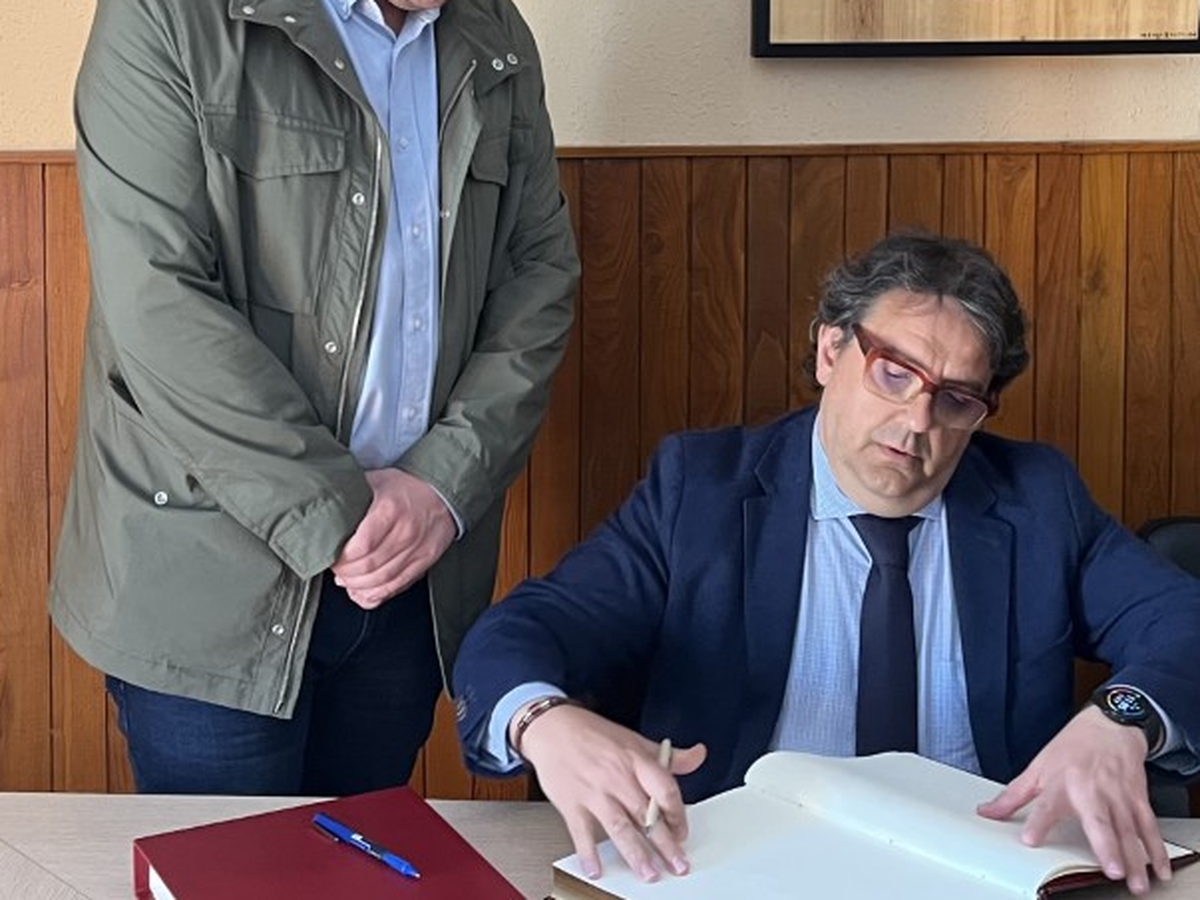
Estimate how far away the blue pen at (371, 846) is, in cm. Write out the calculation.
Opposite edges: (313, 817), (421, 877)
True size across the line of sight ~ 9.8 cm
Size in pixels = sqrt((421 - 313)**2 + (877 - 817)**2) = 124 px
Focal length ~ 1970 px
Depth = focal length * true size / size in pixels = 1970 * 9.8 / 124 = 155.7 cm
